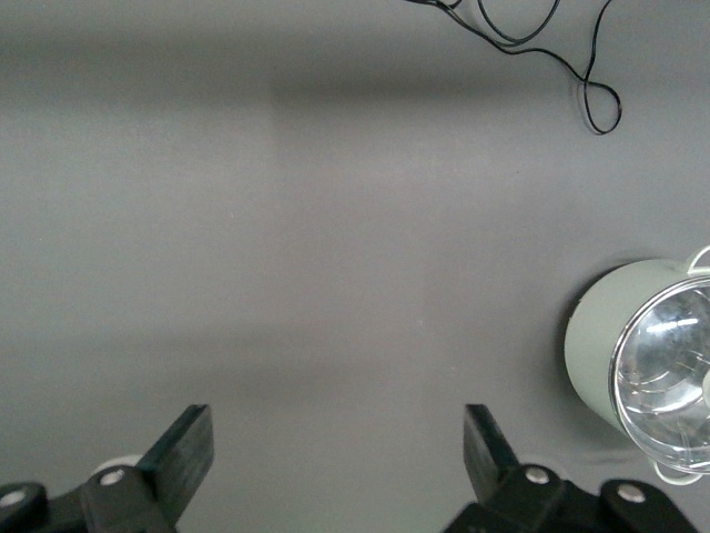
Operator: Is the spot at pixel [655, 100] more distant from the camera than 0.4 m? Reply YES or NO.
Robot: YES.
Operator: Can you tell how far the spot at pixel [422, 117] is from the camera (meters)? Round it.
Robot: 0.59
Operator: Depth to the spot at pixel [389, 81], please. Give it in meters. Round it.
Robot: 0.58
Operator: At what distance from the camera does the spot at pixel [496, 144] appear (meters)? Round it.
Robot: 0.60
Operator: How much further from the camera does the spot at pixel [530, 454] appear to be than the spot at pixel [75, 32] (meters)? Round it.
Robot: 0.09
